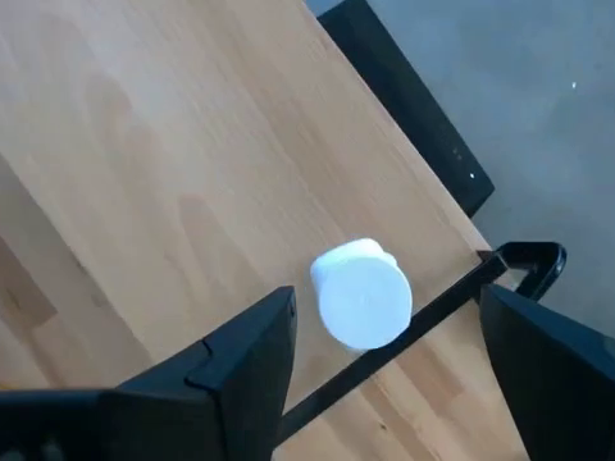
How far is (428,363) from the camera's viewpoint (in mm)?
398

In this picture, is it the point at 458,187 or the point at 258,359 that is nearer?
the point at 258,359

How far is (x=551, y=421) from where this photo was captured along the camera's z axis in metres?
0.071

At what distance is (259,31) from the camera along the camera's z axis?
0.271 meters

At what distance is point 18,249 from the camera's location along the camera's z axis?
0.424m

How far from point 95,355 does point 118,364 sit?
0.076ft

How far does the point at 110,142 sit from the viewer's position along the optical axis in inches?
10.62

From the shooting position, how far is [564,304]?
3.896 feet

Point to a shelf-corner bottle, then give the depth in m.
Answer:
(363,293), 0.170 m

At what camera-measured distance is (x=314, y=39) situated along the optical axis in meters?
0.269

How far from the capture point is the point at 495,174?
1223mm

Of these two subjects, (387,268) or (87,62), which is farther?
(87,62)

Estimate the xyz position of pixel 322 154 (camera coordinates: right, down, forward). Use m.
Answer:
(0.010, -0.048, 0.262)

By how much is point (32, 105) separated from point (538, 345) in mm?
305

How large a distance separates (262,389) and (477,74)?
54.55 inches

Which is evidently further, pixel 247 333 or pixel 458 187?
pixel 458 187

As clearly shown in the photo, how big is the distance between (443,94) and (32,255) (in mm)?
1158

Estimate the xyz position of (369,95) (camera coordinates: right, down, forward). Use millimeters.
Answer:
(41, -88, 267)
